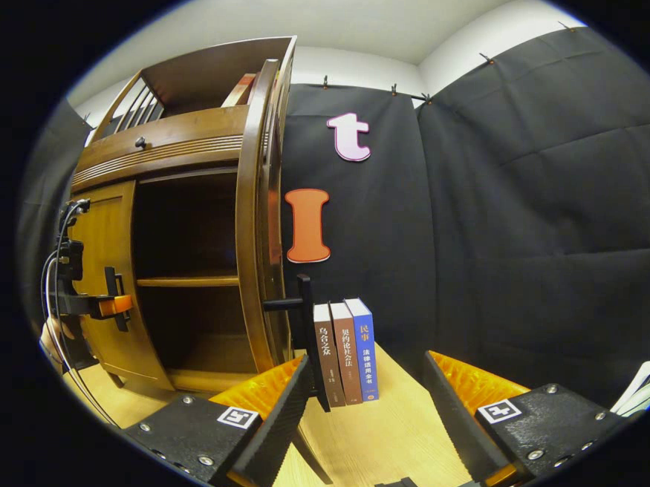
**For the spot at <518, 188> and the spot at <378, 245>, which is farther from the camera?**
The spot at <378, 245>.

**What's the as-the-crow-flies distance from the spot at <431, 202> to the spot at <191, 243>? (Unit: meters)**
1.061 m.

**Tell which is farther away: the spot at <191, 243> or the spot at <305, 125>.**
The spot at <305, 125>.

